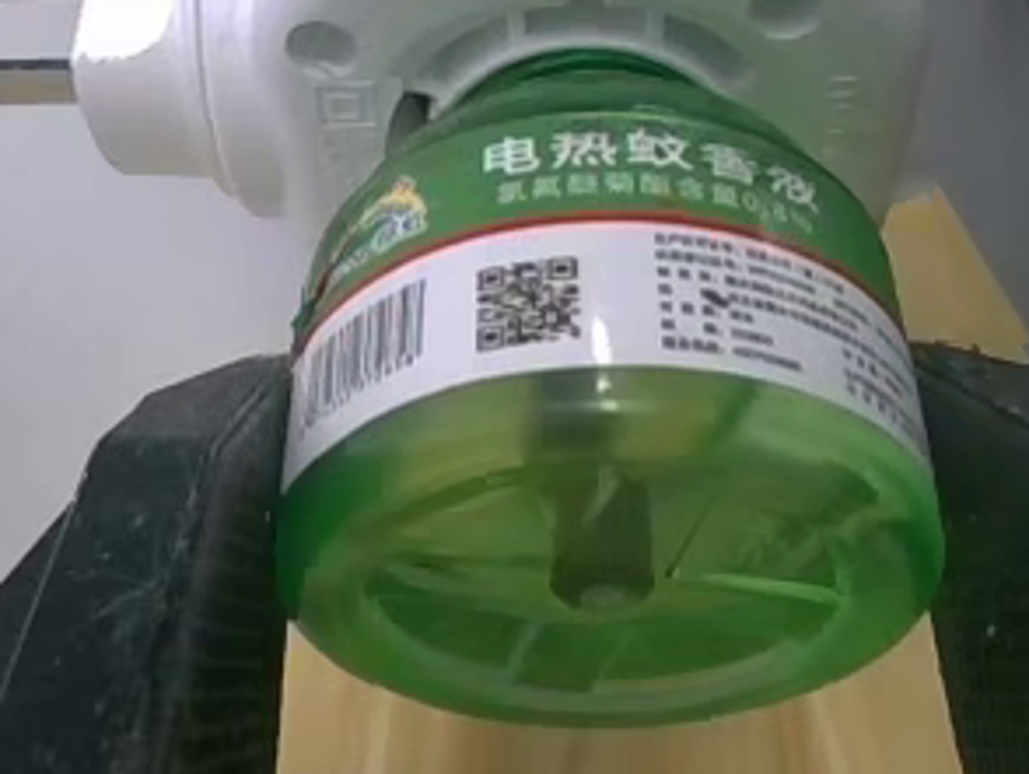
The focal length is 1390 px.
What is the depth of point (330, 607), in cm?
8.5
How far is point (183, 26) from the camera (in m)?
0.116
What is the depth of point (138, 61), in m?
0.117
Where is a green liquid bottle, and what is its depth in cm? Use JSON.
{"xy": [607, 460], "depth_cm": 7.4}
